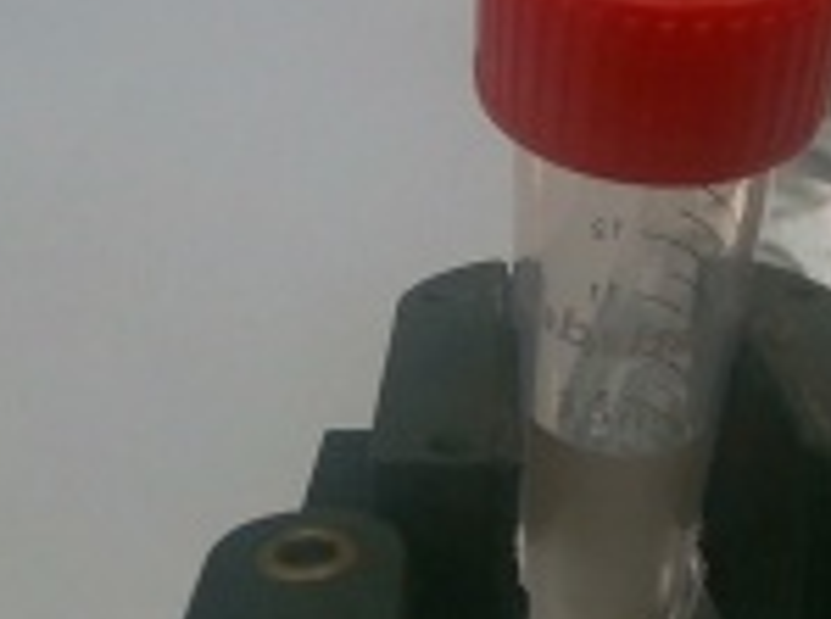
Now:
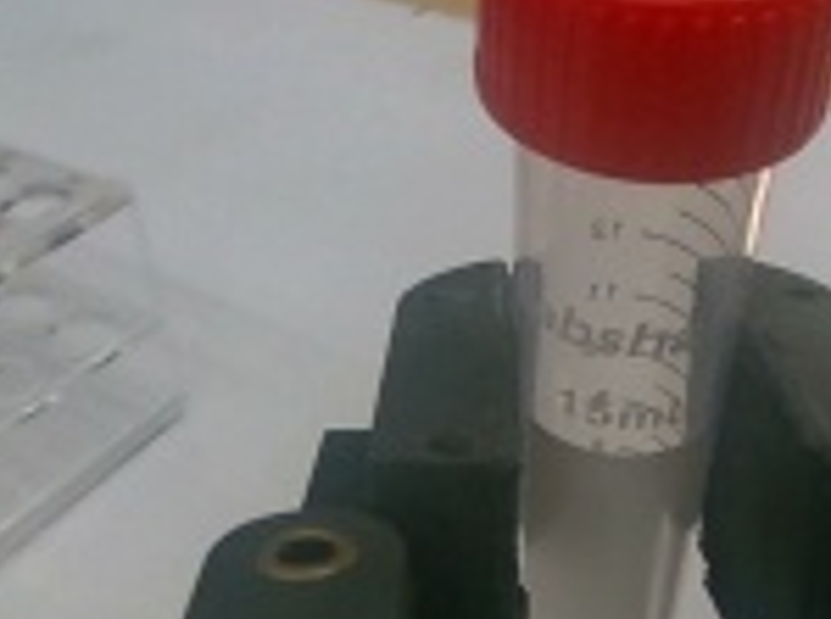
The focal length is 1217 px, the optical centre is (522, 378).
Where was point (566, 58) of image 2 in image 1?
on the gripper
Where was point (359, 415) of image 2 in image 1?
out of view
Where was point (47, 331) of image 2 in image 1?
out of view
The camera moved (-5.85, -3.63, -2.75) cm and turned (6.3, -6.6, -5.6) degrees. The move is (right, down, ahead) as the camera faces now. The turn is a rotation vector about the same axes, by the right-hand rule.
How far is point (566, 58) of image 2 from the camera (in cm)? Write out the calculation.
In image 1: it moves with the camera, so can't triangulate
Depth by eye ≈ 6.4 cm
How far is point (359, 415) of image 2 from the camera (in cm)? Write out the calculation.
In image 1: out of view, so can't triangulate
Depth by eye ≈ 33.4 cm
